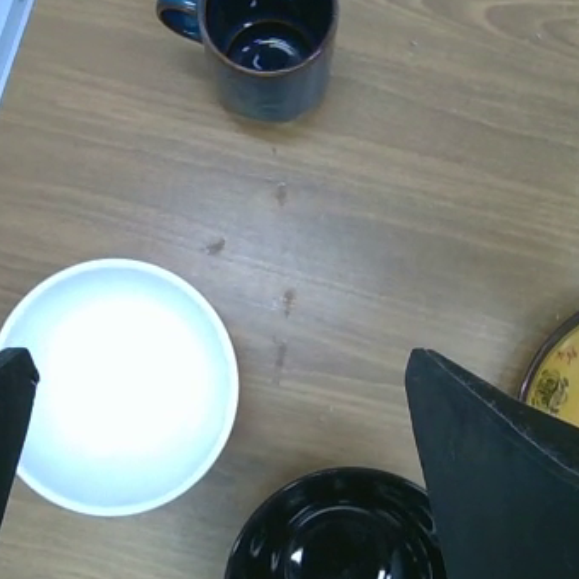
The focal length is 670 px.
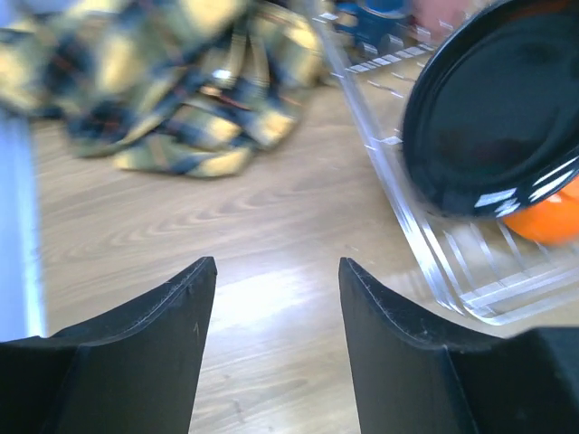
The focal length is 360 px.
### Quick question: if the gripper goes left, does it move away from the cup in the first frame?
Yes.

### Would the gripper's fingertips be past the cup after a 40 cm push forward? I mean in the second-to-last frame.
Yes.

